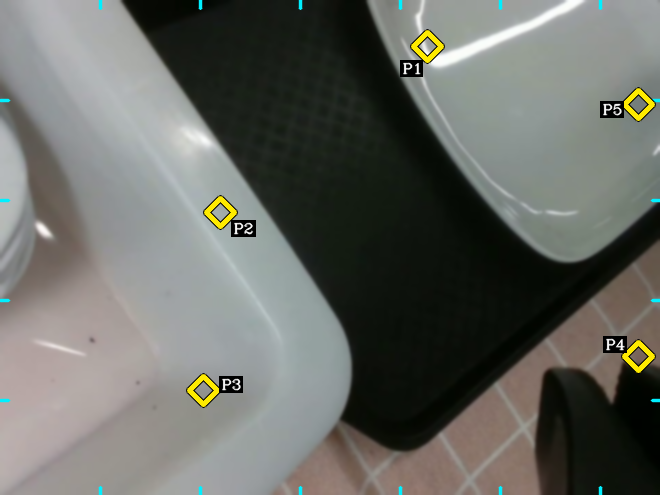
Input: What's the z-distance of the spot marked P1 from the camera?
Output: Roughly 15.9 inches
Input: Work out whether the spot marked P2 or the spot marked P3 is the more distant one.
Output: The spot marked P3
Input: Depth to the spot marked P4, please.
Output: Roughly 16.3 inches
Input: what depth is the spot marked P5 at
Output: Roughly 18.2 inches
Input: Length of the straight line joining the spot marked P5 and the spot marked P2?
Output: Roughly 15.6 inches
